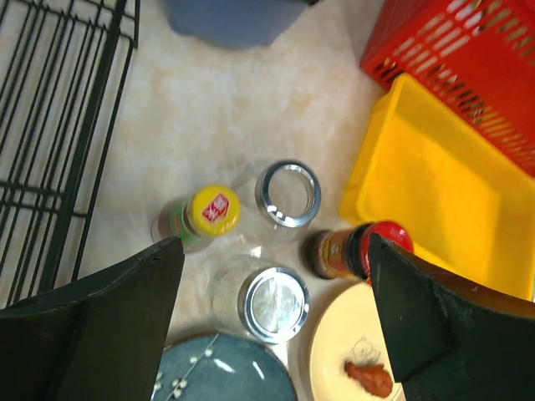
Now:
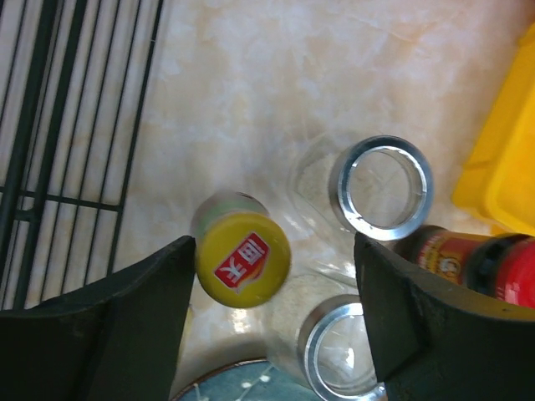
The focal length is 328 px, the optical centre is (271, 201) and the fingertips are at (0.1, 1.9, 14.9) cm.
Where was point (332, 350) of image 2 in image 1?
[261, 303]
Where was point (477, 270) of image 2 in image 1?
[350, 247]
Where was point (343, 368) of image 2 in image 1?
[270, 314]
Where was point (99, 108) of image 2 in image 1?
[74, 137]
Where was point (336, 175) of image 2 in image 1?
[259, 186]
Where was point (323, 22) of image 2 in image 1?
[245, 87]
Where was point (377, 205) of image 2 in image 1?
[288, 204]
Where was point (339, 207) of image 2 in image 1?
[264, 206]
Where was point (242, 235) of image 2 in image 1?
[214, 193]
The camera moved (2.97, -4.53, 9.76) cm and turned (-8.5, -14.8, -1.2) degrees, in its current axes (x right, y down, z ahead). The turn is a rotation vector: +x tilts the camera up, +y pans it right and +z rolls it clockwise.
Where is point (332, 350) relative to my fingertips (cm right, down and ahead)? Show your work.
In image 1: (261, 303)
Lens distortion: small
With the camera's turn undone = (261, 303) rotated by (8.5, 14.8, 1.2) degrees = (344, 254)
Disparity in y = 254 − 350 = -96 px
Pixels from centre = 254 − 201 = 53 px
Depth = (focal length × move down − pixels from centre × move ahead) ÷ disparity = (328 × (-4.53) − 53 × 9.76) ÷ (-96) = (-1485.84 − 517.28) ÷ (-96) = -2003.12 ÷ (-96) = 20.9 cm
Right of the camera = (x − centre x) × depth ÷ focal length = (332 − 271) × 20.9 ÷ 328 = 3.9 cm
Down from the camera = (y − centre y) × depth ÷ focal length = (350 − 201) × 20.9 ÷ 328 = 9.5 cm
Offset = (right, down, depth) − fingertips = (3.9, 9.5, 20.9) − (0.1, 1.9, 14.9) = (3.8, 7.6, 6.0) cm
Would closing now pinch that exact spot? no
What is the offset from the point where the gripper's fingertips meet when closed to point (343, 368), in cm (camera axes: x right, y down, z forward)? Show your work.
In image 1: (270, 314)
Lens distortion: small
With the camera's turn undone = (270, 314) rotated by (8.5, 14.8, 1.2) degrees = (353, 265)
Disparity in y = 265 − 368 = -103 px
Pixels from centre = 265 − 201 = 64 px
Depth = (focal length × move down − pixels from centre × move ahead) ÷ disparity = (328 × (-4.53) − 64 × 9.76) ÷ (-103) = (-1485.84 − 624.64) ÷ (-103) = -2110.48 ÷ (-103) = 20.5 cm
Right of the camera = (x − centre x) × depth ÷ focal length = (343 − 271) × 20.5 ÷ 328 = 4.5 cm
Down from the camera = (y − centre y) × depth ÷ focal length = (368 − 201) × 20.5 ÷ 328 = 10.4 cm
Offset = (right, down, depth) − fingertips = (4.5, 10.4, 20.5) − (0.1, 1.9, 14.9) = (4.4, 8.5, 5.6) cm
Would closing now pinch that exact spot? no
